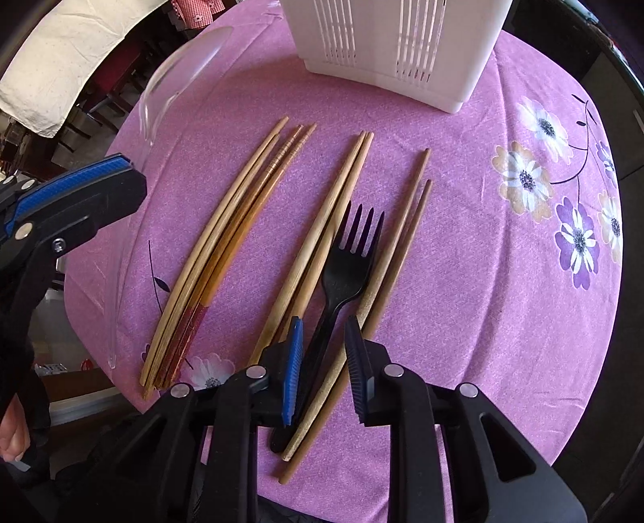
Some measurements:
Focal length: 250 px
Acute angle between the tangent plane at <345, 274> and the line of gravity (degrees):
88 degrees
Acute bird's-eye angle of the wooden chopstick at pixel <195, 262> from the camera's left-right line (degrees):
59 degrees
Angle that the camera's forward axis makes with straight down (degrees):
11 degrees
